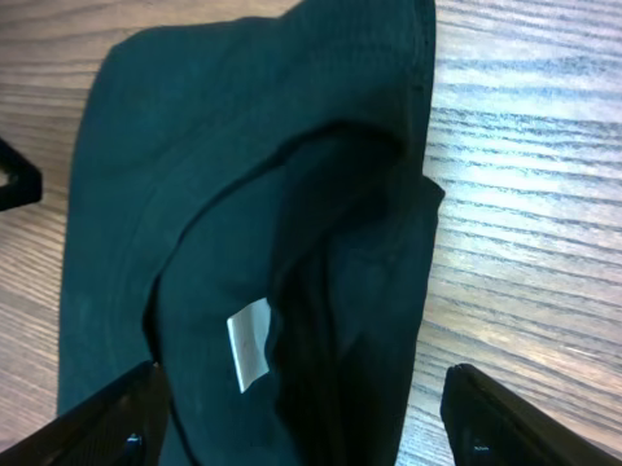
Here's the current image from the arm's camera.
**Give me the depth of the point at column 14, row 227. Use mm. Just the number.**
243

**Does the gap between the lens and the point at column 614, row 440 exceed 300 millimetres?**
nope

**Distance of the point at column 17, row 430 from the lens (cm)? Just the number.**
25.6

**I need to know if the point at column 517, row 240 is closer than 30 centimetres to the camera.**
yep

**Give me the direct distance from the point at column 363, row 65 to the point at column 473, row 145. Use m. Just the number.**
0.059

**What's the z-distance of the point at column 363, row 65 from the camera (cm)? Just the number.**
17.7

